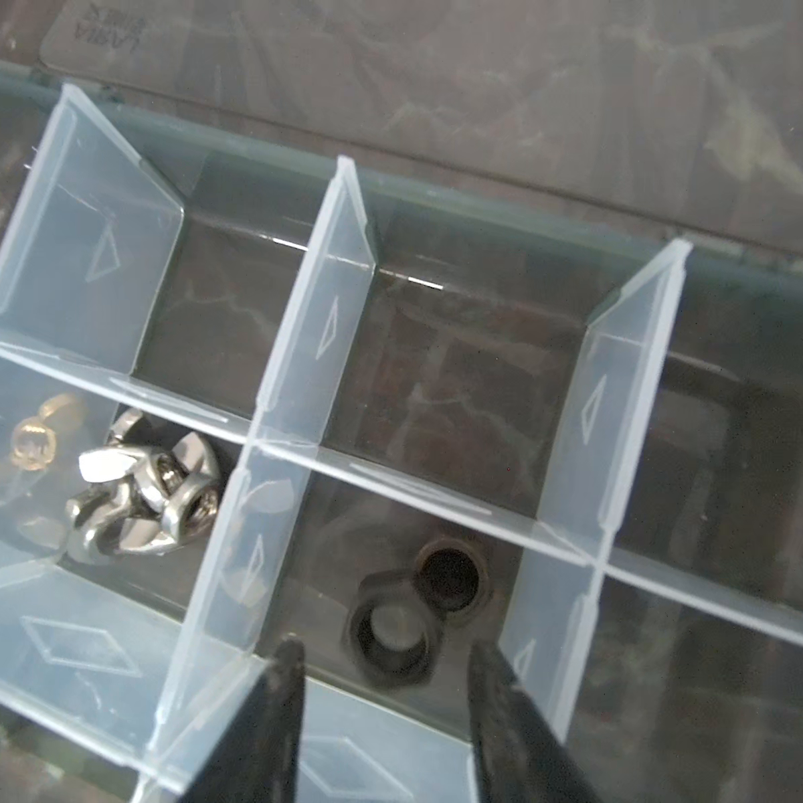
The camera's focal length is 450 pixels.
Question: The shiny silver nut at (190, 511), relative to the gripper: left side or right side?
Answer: left

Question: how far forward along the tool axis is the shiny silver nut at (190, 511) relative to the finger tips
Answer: roughly 4.9 centimeters

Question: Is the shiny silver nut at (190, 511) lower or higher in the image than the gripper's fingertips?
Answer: higher

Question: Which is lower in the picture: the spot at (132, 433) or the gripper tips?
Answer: the gripper tips

